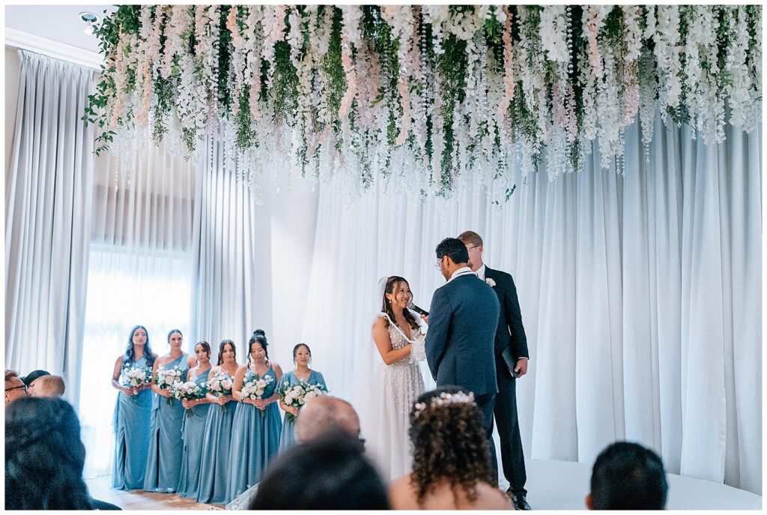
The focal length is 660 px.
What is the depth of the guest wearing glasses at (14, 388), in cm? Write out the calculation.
Edges: (7, 369), (7, 407)
Physical size ≈ 20.0 cm
Apparent size = 407 - 369 = 38 px
Distance from the camera = focal length · physical size / apparent size = 660 · 20.0 / 38 = 347.4 cm
